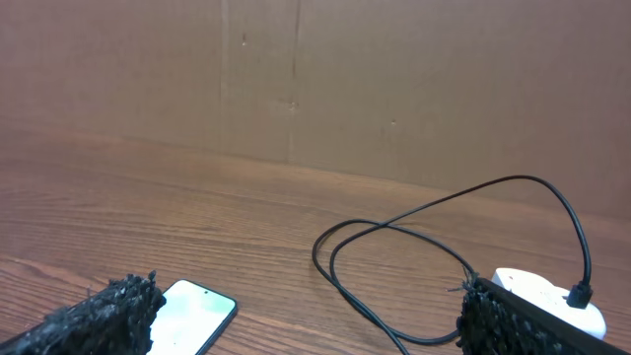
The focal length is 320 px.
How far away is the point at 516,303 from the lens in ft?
0.247

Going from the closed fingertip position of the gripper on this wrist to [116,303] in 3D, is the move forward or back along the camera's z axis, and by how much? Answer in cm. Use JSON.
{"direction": "back", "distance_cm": 1.9}

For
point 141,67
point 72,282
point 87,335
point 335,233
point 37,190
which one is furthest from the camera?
point 141,67

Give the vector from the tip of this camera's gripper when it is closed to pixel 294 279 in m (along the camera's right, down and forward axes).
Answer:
(-0.020, 0.081, 0.263)

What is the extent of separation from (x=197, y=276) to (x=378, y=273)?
0.673 ft

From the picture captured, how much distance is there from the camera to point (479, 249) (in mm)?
437

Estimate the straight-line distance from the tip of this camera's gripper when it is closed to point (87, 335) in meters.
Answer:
0.055

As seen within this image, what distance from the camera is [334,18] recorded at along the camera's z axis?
1.748 ft

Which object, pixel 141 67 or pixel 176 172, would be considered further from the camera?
pixel 141 67

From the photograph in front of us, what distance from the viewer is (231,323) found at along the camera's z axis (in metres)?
0.299

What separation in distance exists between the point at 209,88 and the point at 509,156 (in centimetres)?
56.6

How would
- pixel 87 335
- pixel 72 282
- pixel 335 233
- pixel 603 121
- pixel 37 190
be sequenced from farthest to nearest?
1. pixel 603 121
2. pixel 37 190
3. pixel 335 233
4. pixel 72 282
5. pixel 87 335

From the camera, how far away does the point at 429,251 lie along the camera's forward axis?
0.423m

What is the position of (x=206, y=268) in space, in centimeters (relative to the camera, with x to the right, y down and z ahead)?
(-12.0, 10.5, 36.1)

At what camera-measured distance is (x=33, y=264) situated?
345mm

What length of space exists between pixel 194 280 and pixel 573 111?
61.9 cm

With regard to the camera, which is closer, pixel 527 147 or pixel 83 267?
pixel 83 267

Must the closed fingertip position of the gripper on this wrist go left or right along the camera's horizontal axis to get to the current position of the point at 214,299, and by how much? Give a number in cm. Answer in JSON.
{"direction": "left", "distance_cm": 9.6}

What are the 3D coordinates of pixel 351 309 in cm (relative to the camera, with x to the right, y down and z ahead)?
(4.0, 13.6, 32.7)

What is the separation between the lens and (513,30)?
0.491 metres

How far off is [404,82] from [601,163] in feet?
1.183

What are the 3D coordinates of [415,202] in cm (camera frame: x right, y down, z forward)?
(17.4, 4.5, 54.3)

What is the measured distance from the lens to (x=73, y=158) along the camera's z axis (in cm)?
59.0

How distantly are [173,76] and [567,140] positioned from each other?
721mm

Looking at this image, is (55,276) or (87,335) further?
(55,276)

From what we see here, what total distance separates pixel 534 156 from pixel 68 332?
2.166ft

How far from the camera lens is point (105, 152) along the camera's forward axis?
0.624 meters
